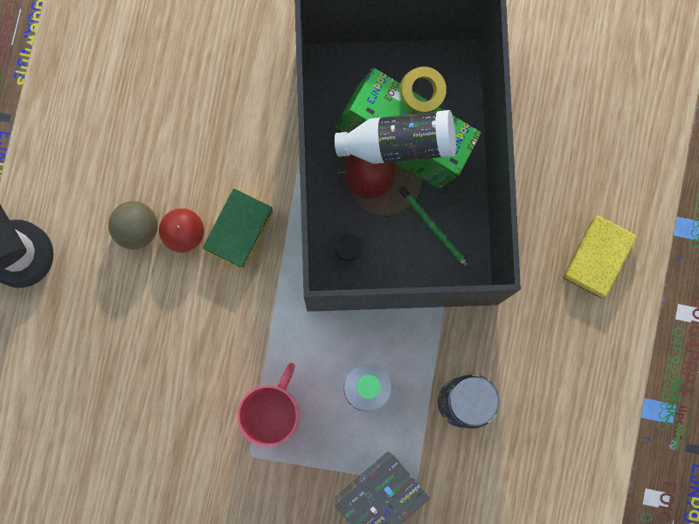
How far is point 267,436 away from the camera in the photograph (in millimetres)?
1754

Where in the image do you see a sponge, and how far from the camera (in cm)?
(238, 229), 175.6 cm

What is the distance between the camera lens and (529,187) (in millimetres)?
1803

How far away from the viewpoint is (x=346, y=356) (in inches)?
69.76

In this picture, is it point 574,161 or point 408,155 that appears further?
point 574,161

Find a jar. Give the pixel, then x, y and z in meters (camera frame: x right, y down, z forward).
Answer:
(468, 401), at (0.148, 0.173, 1.620)

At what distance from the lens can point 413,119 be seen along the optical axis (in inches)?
62.65

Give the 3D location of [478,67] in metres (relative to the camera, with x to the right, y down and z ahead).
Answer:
(0.179, -0.271, 1.818)

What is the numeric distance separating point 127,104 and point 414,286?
0.470 m

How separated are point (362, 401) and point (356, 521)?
152mm

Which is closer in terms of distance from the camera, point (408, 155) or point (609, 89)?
point (408, 155)

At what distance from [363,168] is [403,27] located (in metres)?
0.203

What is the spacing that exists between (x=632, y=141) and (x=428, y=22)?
33.3cm

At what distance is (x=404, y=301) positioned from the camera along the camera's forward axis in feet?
5.497

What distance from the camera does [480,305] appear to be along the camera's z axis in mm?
1773

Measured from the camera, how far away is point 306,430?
175.9 centimetres

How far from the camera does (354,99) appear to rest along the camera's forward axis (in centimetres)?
166.5

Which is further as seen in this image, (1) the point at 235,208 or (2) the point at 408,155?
(1) the point at 235,208

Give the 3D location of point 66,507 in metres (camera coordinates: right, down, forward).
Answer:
(-0.377, 0.328, 1.743)
